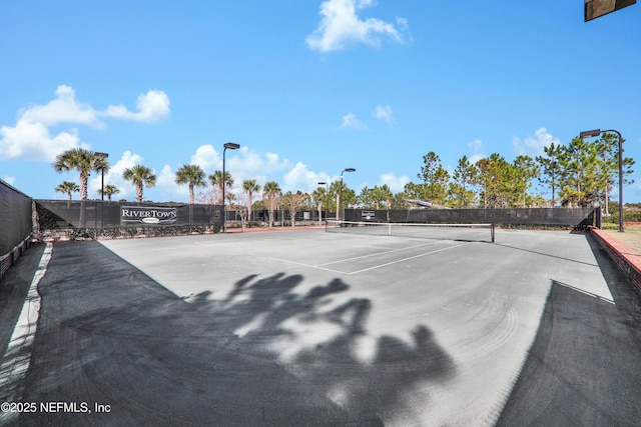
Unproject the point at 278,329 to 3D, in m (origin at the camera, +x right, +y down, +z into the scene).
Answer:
(-0.63, 1.76, 4.45)

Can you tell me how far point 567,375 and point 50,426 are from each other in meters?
4.94

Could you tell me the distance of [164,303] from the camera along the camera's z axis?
5.70 metres

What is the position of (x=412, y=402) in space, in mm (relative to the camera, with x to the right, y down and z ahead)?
(843, 1742, 2709)

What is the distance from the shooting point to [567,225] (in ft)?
94.7

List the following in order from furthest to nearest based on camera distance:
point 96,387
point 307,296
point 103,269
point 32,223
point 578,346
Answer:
point 32,223 → point 103,269 → point 307,296 → point 578,346 → point 96,387

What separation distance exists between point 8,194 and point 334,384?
12.1 m

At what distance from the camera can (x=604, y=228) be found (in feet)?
87.4

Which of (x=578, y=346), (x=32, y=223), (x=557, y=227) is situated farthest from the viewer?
(x=557, y=227)

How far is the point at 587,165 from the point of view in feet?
135

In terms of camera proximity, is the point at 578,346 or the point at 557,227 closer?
the point at 578,346

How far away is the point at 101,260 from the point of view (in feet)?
35.5

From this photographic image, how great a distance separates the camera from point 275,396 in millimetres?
2791

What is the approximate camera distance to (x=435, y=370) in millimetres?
3256

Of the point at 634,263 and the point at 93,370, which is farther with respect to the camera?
the point at 634,263

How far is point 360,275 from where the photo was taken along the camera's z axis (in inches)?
320

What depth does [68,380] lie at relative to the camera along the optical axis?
10.2 ft

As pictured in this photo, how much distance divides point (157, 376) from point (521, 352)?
4.29 m

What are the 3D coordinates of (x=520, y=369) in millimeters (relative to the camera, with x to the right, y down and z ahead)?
(2223, 1738, 3275)

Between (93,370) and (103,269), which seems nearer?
(93,370)

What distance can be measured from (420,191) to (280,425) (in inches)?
2650

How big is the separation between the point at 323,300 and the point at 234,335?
6.78ft

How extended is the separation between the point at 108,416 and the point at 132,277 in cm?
628
